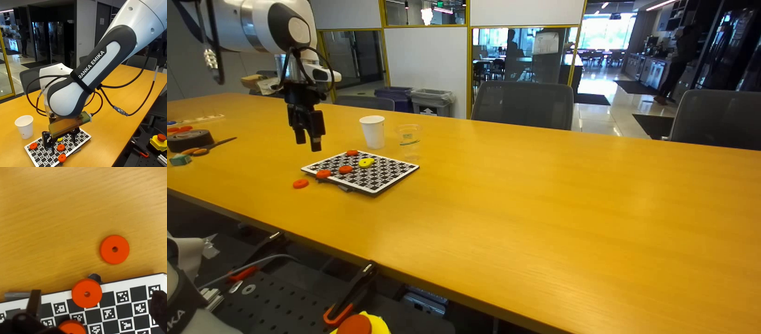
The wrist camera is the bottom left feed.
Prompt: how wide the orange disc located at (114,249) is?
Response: Something like 4 centimetres.

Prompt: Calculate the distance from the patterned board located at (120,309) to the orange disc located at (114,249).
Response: It comes to 8 centimetres.

